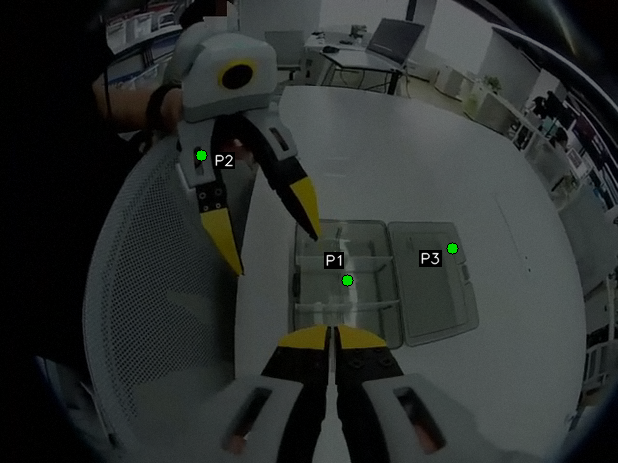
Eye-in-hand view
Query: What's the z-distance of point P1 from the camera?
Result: 26.5 centimeters
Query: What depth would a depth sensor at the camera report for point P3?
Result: 26.1 centimeters
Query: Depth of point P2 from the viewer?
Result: 12.0 centimeters
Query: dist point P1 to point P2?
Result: 22.3 centimeters
